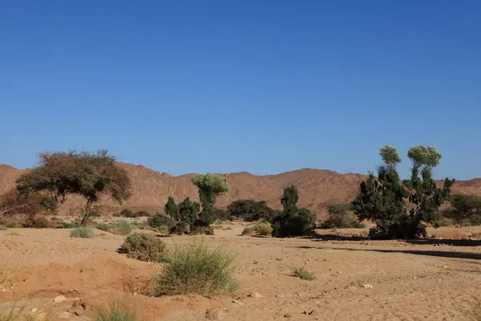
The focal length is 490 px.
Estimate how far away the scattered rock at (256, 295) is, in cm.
1051.6
